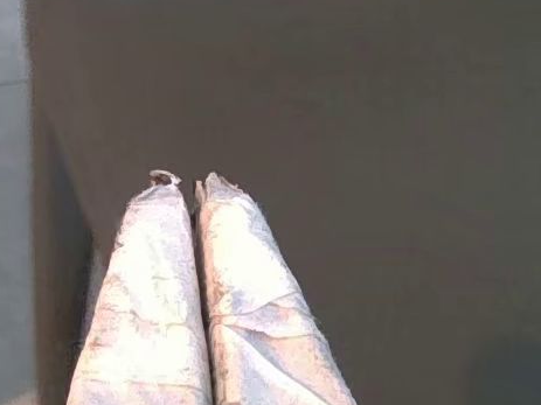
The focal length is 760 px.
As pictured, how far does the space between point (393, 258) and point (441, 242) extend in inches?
0.85

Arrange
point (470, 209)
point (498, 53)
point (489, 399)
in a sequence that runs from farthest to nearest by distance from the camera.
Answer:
point (498, 53), point (470, 209), point (489, 399)

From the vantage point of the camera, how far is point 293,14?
0.376 m

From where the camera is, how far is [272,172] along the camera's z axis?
12.09 inches

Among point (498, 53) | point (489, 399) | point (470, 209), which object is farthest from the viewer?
point (498, 53)

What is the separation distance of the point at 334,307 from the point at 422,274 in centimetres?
3.8

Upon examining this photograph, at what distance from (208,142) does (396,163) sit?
3.03 inches

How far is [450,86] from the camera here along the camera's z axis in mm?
363

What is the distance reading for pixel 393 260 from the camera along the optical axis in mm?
291

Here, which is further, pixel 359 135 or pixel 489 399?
pixel 359 135

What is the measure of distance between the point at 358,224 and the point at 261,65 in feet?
0.303

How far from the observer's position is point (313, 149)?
32.0 cm

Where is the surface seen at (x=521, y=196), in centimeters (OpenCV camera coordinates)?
(9.8, -0.2, 32.5)

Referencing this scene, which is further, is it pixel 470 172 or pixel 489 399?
pixel 470 172

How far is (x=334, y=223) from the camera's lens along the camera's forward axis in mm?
297

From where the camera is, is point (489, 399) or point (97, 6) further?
point (97, 6)

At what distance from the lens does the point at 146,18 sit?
1.158ft

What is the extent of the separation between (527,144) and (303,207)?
0.109 m

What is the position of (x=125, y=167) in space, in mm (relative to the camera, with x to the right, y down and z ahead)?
(-56, -14, 292)

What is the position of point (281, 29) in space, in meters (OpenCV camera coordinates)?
(0.004, -0.081, 0.368)

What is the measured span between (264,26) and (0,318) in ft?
2.124

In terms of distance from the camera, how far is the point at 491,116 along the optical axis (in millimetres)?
355

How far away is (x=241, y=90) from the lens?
33.4 cm
